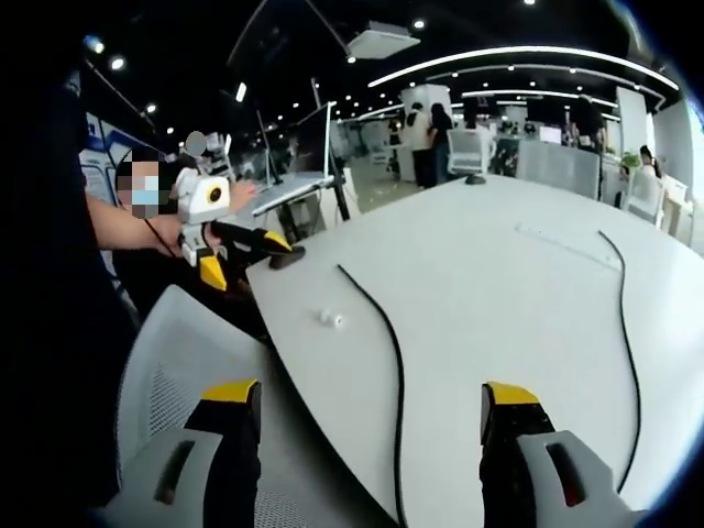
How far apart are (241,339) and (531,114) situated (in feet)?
13.63

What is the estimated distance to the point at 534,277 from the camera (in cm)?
32.9

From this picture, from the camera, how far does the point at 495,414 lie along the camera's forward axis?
70mm

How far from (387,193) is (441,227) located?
131.00 inches

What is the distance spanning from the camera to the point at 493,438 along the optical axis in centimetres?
6.2

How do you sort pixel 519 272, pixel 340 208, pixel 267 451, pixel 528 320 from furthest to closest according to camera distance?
pixel 340 208 → pixel 519 272 → pixel 528 320 → pixel 267 451

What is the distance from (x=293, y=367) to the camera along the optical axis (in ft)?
0.95

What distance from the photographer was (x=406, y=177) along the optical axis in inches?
155.37

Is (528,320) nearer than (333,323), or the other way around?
(528,320)

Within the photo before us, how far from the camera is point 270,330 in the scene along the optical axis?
14.23 inches

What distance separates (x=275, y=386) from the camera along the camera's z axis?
28.4cm

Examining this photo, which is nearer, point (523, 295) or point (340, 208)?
point (523, 295)

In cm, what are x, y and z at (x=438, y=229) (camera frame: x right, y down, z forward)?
(18.9, -11.0, 55.6)

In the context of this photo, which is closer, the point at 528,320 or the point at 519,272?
the point at 528,320

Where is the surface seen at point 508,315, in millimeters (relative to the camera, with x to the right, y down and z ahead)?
(208, 60, 282)

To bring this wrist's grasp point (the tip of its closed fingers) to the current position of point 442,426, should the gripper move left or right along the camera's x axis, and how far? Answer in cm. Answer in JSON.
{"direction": "right", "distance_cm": 7.5}

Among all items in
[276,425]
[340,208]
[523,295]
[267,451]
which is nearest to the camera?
[267,451]

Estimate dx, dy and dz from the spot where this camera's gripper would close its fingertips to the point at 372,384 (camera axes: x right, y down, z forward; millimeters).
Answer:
(7, 67, 122)

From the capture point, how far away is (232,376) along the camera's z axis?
0.859ft

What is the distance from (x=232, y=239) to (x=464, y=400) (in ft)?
1.20

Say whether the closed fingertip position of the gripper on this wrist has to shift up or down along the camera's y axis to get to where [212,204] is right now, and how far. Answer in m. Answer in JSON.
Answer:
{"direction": "up", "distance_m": 0.160}

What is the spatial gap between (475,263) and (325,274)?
0.988ft

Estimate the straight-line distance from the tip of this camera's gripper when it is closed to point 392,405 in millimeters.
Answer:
126

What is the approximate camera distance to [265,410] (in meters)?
0.24

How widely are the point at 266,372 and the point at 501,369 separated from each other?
321 mm

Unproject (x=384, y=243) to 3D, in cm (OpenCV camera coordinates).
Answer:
(5.1, -7.0, 54.6)

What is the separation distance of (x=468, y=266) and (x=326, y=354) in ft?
0.96
